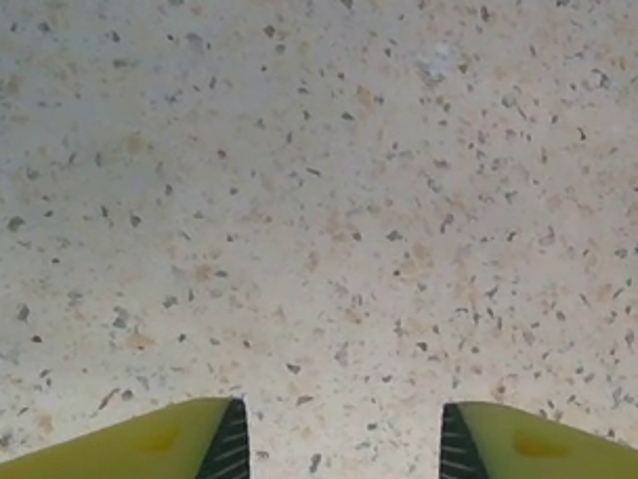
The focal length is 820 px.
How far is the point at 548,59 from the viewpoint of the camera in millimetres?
200

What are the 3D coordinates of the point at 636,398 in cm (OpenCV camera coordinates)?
(8.1, 4.0, 21.1)

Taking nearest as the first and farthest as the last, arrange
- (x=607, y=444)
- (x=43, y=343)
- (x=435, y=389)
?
(x=607, y=444)
(x=43, y=343)
(x=435, y=389)

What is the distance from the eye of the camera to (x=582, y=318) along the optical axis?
8.11 inches

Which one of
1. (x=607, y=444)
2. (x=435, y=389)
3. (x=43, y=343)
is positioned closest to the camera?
(x=607, y=444)

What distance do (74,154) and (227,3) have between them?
4.7 centimetres

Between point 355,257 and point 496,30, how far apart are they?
66mm

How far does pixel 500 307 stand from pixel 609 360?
3.3 centimetres

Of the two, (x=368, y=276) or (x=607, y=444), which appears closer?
(x=607, y=444)

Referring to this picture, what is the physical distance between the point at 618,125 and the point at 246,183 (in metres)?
0.10

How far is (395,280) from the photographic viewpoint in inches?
7.60

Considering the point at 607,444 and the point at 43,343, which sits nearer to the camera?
the point at 607,444

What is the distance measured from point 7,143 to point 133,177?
0.03 m

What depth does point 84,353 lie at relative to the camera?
0.579 feet

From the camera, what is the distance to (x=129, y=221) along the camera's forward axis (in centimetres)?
17.7

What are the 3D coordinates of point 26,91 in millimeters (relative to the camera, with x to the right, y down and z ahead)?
(-61, -31, 170)

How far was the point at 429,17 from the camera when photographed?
19.2cm

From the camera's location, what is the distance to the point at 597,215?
0.21 metres

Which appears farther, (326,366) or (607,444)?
(326,366)

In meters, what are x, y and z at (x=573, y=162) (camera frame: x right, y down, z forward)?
(0.064, -0.019, 0.203)

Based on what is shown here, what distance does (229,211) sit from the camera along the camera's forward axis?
0.598 feet

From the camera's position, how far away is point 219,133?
18.1cm

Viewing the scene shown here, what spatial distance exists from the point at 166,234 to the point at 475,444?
11.2 cm
